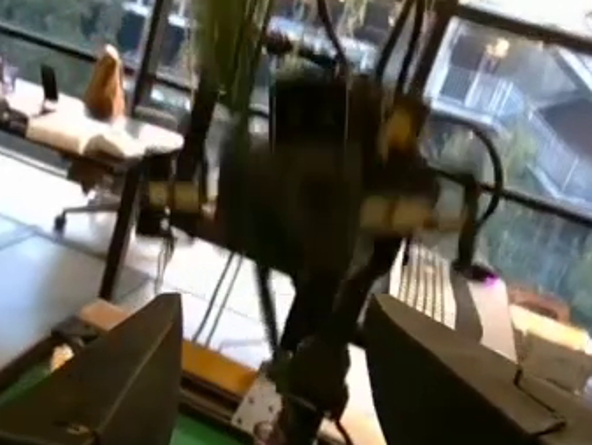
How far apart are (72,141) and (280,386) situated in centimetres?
159.5

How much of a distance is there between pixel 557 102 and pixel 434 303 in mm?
2413

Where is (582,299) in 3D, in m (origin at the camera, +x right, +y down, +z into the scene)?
(1.620, 0.442, 3.467)

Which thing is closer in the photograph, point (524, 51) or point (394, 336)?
point (394, 336)

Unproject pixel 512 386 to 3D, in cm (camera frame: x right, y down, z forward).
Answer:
(2.6, 2.0, 7.4)

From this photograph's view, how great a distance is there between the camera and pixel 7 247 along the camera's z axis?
8.964 ft

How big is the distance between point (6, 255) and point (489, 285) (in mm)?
2225

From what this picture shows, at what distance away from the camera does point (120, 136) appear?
7.335 ft

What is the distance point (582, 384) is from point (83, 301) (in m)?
2.723

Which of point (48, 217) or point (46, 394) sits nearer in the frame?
point (46, 394)

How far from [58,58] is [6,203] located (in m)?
1.011

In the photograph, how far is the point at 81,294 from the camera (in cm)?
258.4

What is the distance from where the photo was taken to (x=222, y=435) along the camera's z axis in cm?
76.7

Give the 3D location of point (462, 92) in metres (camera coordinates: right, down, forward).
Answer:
(0.908, -0.720, 3.278)

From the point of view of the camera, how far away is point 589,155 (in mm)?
3266

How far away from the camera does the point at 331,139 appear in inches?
12.96

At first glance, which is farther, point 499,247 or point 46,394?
point 499,247

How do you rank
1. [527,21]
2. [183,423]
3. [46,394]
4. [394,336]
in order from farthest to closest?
[527,21], [183,423], [394,336], [46,394]

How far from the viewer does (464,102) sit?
3.291 metres

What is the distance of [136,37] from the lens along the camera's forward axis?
11.303ft

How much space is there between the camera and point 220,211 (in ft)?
1.082

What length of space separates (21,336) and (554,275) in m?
2.875

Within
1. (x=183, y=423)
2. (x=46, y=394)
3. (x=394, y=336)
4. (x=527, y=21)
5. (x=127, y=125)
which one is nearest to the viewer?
(x=46, y=394)
